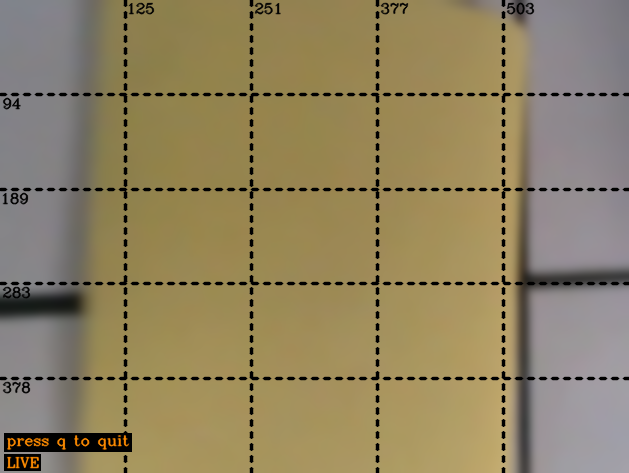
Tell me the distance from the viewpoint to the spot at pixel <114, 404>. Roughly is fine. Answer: 14 cm
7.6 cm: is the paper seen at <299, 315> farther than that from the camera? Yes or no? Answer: yes
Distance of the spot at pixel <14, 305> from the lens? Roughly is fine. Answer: 14 cm
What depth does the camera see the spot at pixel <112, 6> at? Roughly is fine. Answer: 15 cm
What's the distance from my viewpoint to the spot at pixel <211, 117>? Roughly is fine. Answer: 15 cm
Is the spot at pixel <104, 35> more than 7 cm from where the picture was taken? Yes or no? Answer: yes
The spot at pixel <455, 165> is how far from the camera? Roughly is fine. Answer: 18 cm
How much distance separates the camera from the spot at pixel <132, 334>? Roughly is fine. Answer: 15 cm
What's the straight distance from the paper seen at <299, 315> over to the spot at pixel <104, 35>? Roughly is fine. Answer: 7 cm
